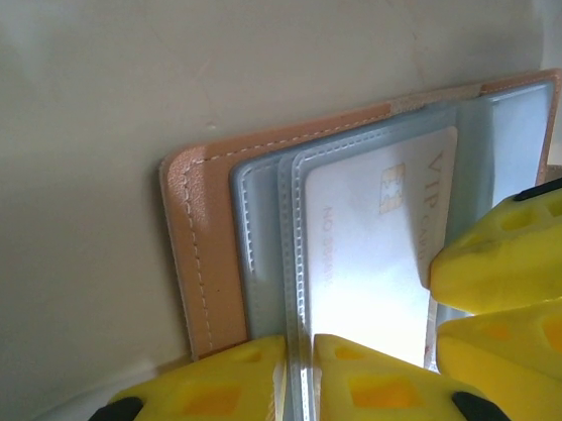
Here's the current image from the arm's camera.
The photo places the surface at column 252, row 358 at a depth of 7.9 cm.
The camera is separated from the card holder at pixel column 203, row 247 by 7.5 cm.
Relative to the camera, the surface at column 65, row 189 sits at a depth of 6.3 cm.
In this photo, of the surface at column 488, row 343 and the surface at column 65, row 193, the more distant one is the surface at column 488, row 343.
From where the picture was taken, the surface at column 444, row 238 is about 12.3 cm away.
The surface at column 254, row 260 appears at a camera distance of 8.1 cm.
